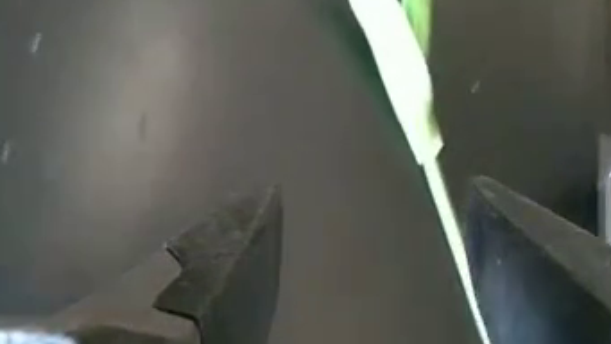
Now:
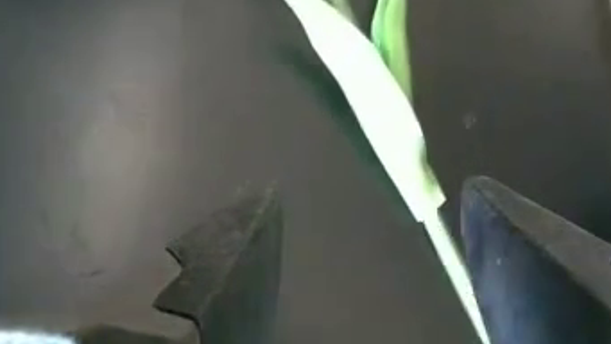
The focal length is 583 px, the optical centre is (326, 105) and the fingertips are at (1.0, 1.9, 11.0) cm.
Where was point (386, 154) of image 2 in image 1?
[400, 105]
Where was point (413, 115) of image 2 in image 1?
[427, 75]
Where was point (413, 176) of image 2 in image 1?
[419, 124]
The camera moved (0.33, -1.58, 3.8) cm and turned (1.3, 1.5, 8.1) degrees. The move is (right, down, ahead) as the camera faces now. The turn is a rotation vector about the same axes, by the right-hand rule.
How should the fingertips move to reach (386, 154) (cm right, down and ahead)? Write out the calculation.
Match in image 1: (400, 105)
Lens distortion: small
With the camera's turn undone = (400, 105) rotated by (-1.3, -1.5, -8.1) degrees = (385, 109)
Shift in y = 109 - 154 = -45 px
Pixels from centre = 109 - 105 = 4 px
Depth = (focal length * move down - pixels from centre * move ahead) / shift = (583 * (-1.58) - 4 * 3.8) / (-45) = (-921.14 - 15.2) / (-45) = -936.34 / (-45) = 20.8 cm
Right of the camera = (x - centre x) * depth / focal length = (386 - 326) * 20.8 / 583 = 2.1 cm
Down from the camera = (y - centre y) * depth / focal length = (154 - 105) * 20.8 / 583 = 1.7 cm
From the fingertips = (right, down, depth) - fingertips = (2.1, 1.7, 20.8) - (1.0, 1.9, 11.0) = (1.1, -0.2, 9.8) cm
Between the fingers? no
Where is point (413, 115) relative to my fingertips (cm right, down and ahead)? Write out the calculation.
Match in image 1: (427, 75)
Lens distortion: small
With the camera's turn undone = (427, 75) rotated by (-1.3, -1.5, -8.1) degrees = (407, 76)
Shift in y = 76 - 115 = -39 px
Pixels from centre = 76 - 105 = -29 px
Depth = (focal length * move down - pixels from centre * move ahead) / shift = (583 * (-1.58) - (-29) * 3.8) / (-39) = (-921.14 - (-110.2)) / (-39) = -810.94 / (-39) = 20.8 cm
Right of the camera = (x - centre x) * depth / focal length = (413 - 326) * 20.8 / 583 = 3.1 cm
Down from the camera = (y - centre y) * depth / focal length = (115 - 105) * 20.8 / 583 = 0.4 cm
From the fingertips = (right, down, depth) - fingertips = (3.1, 0.4, 20.8) - (1.0, 1.9, 11.0) = (2.1, -1.5, 9.8) cm
Between the fingers? no
